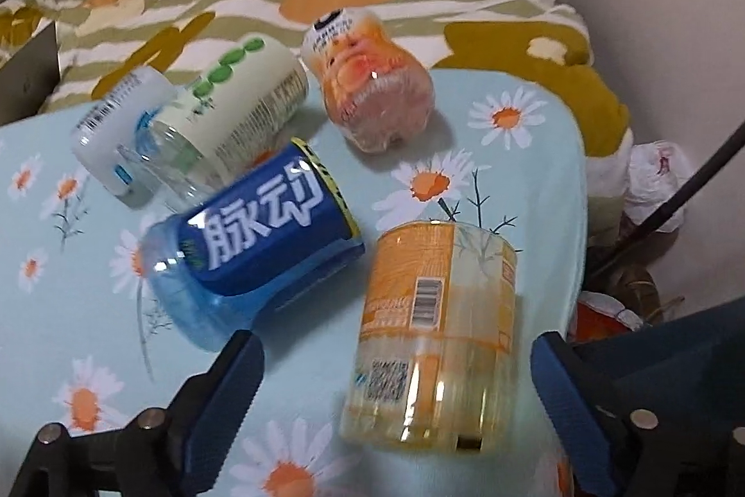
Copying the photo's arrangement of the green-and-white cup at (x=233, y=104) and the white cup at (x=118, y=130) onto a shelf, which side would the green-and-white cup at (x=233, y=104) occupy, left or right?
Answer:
right
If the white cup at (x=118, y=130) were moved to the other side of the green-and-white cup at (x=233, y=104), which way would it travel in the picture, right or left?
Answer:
right
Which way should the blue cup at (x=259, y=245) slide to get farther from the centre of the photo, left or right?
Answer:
left
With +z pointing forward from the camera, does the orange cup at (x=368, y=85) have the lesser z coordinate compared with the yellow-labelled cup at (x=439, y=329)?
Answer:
no
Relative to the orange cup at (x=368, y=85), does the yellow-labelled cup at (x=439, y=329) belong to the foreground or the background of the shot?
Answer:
the foreground
